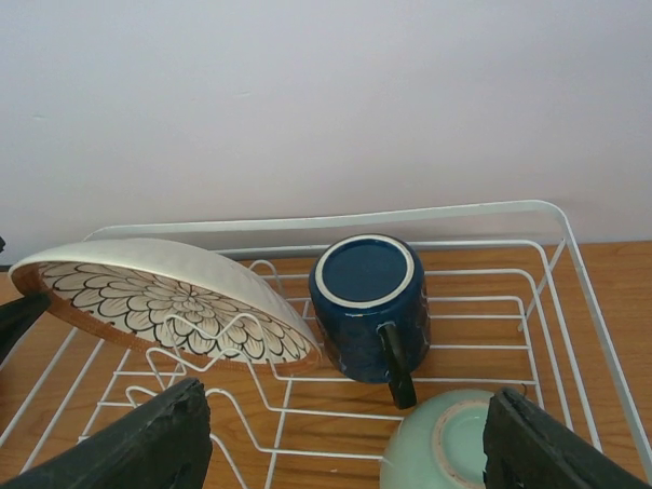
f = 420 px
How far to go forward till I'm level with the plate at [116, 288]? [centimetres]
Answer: ~20.2 cm.
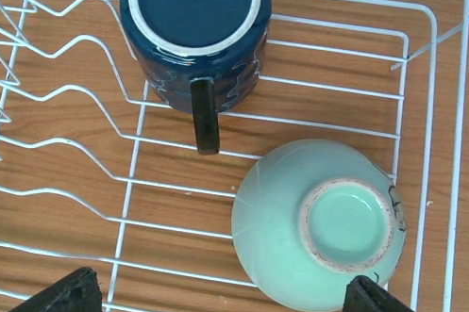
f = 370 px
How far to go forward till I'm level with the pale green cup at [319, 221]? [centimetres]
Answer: ~9.8 cm.
